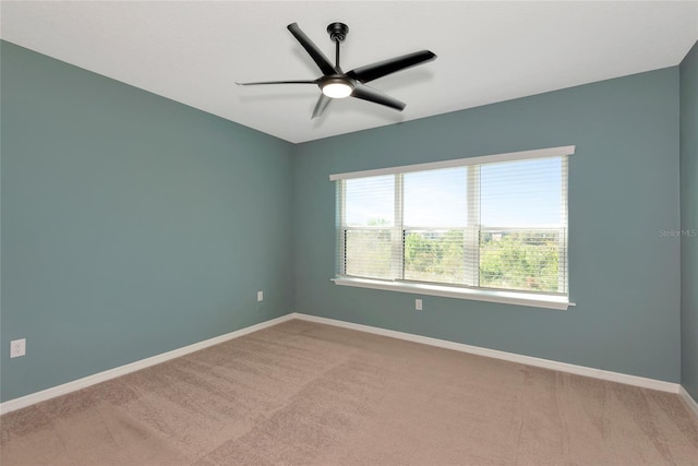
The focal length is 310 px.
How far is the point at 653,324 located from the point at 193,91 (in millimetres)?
4713

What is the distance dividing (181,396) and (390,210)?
118 inches

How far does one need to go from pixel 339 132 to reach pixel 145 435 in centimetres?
379

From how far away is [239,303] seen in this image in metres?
4.07

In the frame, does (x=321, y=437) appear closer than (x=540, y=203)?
Yes

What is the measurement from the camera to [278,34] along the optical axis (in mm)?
2215

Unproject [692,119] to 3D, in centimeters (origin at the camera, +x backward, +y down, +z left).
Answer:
(-238, -86, -259)

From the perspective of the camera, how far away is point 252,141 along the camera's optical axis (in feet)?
14.0

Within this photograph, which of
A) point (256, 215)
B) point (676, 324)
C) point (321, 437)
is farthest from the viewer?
point (256, 215)

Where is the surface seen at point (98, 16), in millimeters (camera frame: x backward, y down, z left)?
(-2049, -1407, 1631)

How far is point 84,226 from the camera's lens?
2.70m

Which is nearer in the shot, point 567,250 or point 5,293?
point 5,293

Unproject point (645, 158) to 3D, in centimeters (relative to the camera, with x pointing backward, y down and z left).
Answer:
(-271, -64, -255)

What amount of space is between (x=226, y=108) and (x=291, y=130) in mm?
952

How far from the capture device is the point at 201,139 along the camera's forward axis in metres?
3.62

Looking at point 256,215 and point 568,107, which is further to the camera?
point 256,215

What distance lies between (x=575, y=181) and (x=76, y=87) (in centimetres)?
451

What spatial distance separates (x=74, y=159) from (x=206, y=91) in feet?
4.23

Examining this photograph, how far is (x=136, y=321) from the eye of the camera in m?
3.05

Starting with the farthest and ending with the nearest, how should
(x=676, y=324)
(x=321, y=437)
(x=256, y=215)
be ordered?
(x=256, y=215)
(x=676, y=324)
(x=321, y=437)

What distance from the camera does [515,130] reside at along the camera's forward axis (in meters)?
3.27

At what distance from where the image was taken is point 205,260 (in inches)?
145

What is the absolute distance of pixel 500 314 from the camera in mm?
3326
